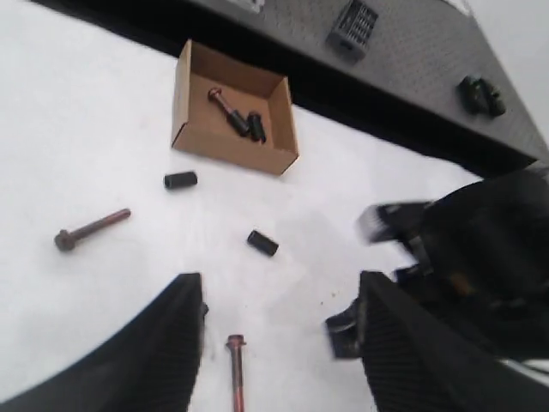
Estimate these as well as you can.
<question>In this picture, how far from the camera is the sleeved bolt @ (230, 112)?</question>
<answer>It's 0.558 m away.</answer>
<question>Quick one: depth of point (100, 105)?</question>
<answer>0.480 m or so.</answer>
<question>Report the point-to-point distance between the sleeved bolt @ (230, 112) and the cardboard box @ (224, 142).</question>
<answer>The distance is about 0.082 m.</answer>
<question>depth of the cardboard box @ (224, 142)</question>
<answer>0.490 m from the camera.</answer>
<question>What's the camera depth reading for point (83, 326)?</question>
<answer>I'd estimate 0.351 m.</answer>
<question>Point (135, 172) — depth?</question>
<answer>Depth: 0.454 m.</answer>
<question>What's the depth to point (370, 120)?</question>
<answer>About 0.776 m from the camera.</answer>
